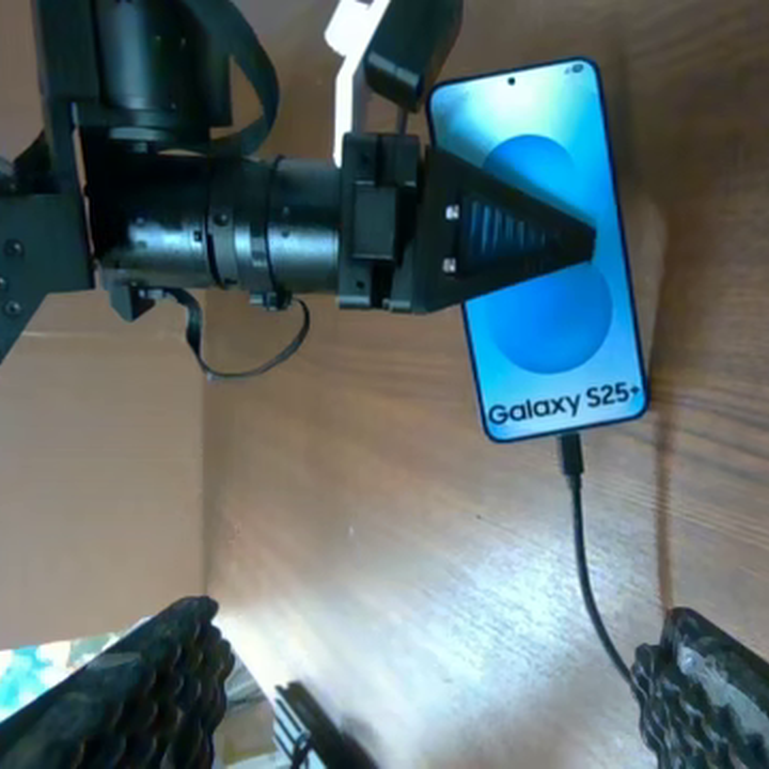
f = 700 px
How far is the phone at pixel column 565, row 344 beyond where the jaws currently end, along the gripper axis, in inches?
8.5in
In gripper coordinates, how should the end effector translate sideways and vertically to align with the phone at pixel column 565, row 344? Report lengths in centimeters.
right: 5.4cm, down: 4.1cm
